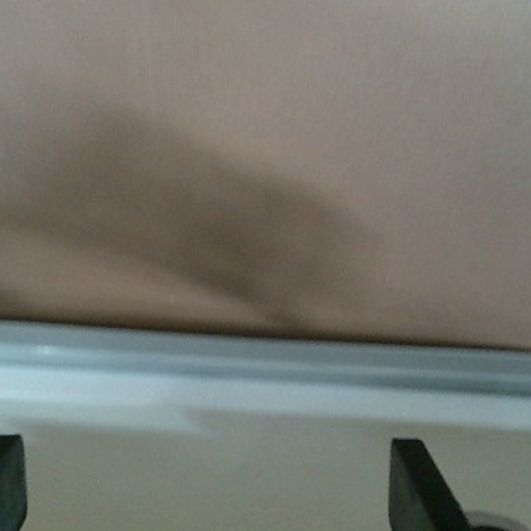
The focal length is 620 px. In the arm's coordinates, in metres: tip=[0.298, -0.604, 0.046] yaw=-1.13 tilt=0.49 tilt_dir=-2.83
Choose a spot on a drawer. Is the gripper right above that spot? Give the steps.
Drawer: at (258, 378)
Spot straight below the gripper: (207, 473)
Gap right in the image ≈ 0.012 m
Gap up in the image ≈ -0.002 m
Image right, in the arm's axes = (cos(yaw), sin(yaw)) = (cos(-1.13), sin(-1.13)) = (0.427, -0.904)
Image up, in the arm's axes = (-sin(yaw), cos(yaw)) = (0.904, 0.427)
Move = gap right × image right + gap up × image up = 0.012 × (0.427, -0.904) + (-0.002) × (0.904, 0.427) = (0.003, -0.012) m
Target = tip + move = (0.298, -0.604) + (0.003, -0.012) = (0.301, -0.616) m
Distance to move = √(0.003² + (-0.012)²) = 0.012 m
Lined up (within 0.02 m)? 0.012 < 0.02, so yes
